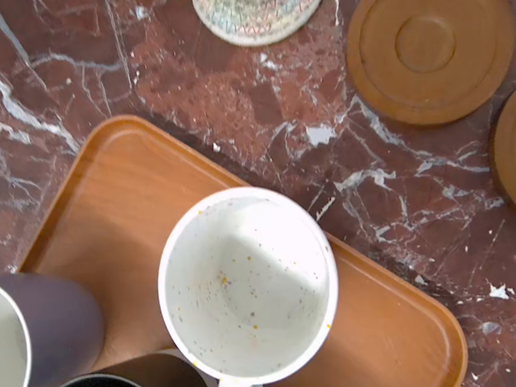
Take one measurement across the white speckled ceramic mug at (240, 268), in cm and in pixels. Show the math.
Real size ≈ 9.1 cm
Edges: (209, 196), (287, 376)
Size in pixels = √((287 − 209)² + (376 − 196)²) = 196 px
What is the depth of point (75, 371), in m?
0.270
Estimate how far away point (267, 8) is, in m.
0.298
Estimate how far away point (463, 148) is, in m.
0.275
